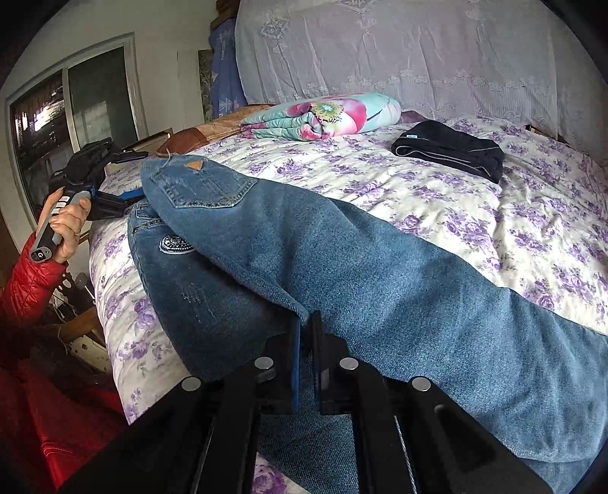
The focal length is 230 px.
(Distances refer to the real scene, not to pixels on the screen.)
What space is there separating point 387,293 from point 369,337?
30mm

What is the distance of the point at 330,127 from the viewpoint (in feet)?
1.711

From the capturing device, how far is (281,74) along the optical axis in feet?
2.915

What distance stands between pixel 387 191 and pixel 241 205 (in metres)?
0.201

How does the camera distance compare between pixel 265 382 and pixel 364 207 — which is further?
pixel 364 207

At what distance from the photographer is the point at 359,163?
413 millimetres

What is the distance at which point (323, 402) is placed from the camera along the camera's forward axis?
6.5 centimetres

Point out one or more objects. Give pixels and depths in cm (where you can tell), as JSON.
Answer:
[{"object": "window", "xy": [68, 125]}, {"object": "folded floral quilt", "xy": [323, 116], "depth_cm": 50.9}, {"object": "folded black garment", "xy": [452, 154], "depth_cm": 38.7}]

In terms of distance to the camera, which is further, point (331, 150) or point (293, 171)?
point (331, 150)

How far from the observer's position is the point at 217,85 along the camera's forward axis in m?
1.294

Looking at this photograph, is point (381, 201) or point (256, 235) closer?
point (256, 235)

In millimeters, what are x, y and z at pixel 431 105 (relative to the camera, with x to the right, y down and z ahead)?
(446, -542, 607)

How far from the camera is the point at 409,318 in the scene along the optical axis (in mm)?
120

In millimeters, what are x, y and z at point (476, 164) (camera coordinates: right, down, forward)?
(352, -195, 358)

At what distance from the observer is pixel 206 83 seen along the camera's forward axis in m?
1.357

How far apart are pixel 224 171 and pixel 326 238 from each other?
6.73 inches

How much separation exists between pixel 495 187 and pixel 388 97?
0.587m

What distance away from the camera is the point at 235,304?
0.142m
